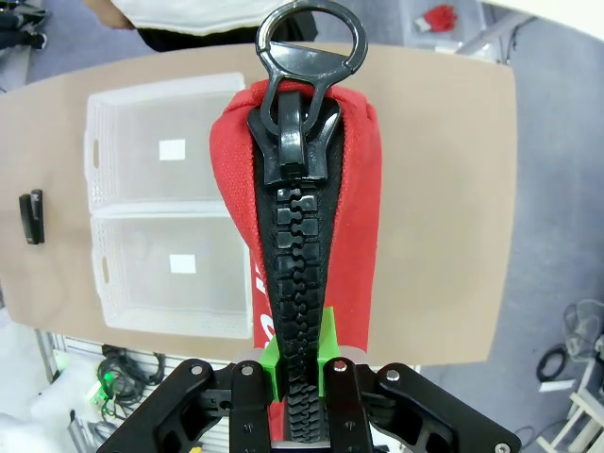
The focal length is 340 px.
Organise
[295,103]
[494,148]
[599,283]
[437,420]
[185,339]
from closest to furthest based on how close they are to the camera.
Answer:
[437,420], [295,103], [494,148], [185,339], [599,283]

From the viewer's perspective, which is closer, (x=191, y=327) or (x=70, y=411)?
(x=191, y=327)

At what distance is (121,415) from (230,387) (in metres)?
0.98

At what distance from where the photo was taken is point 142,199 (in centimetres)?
57.7

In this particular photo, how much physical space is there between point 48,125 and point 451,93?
2.614 ft

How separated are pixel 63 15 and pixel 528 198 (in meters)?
2.57

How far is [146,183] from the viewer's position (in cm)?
57.3

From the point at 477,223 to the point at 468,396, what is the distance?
5.253ft

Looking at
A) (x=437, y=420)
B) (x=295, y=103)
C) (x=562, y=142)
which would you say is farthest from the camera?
(x=562, y=142)

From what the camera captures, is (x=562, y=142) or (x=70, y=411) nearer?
(x=70, y=411)

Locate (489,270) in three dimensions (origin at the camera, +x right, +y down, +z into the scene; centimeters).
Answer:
(35.2, 7.1, 59.1)

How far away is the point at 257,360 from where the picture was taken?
4.36 inches

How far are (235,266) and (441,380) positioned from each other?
1.56m

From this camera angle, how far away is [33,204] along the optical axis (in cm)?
56.5

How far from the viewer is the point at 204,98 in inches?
21.43

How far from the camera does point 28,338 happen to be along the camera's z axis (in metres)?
1.35

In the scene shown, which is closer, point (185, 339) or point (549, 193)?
point (185, 339)

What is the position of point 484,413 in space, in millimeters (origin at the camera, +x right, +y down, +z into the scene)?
(1102, 1113, 1703)

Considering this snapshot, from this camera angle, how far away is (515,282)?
154.0 cm

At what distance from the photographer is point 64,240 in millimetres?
599

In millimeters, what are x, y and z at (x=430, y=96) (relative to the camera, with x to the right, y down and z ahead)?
(216, -236, 534)

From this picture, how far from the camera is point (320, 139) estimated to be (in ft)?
0.36

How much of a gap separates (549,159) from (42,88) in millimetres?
2007
